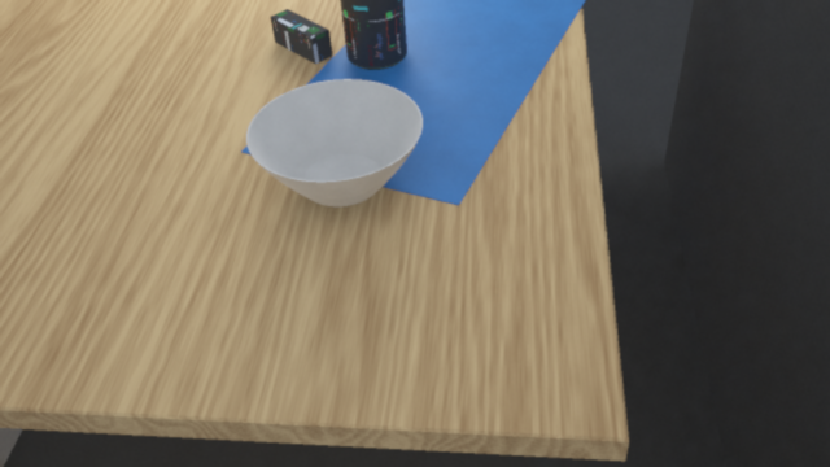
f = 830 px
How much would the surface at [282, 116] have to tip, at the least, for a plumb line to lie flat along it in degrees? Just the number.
31

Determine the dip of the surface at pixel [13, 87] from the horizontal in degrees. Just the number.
0

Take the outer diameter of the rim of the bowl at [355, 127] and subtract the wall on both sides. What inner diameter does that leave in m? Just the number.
0.166

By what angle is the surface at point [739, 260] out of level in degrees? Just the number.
90

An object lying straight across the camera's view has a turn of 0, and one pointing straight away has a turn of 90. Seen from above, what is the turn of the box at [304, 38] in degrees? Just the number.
46

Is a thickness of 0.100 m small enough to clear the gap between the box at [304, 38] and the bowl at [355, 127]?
Yes.

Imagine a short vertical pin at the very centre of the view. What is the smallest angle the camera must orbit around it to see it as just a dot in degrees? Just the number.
48

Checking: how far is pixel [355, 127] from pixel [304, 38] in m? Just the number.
0.200

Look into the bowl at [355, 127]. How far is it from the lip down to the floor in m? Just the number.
0.063

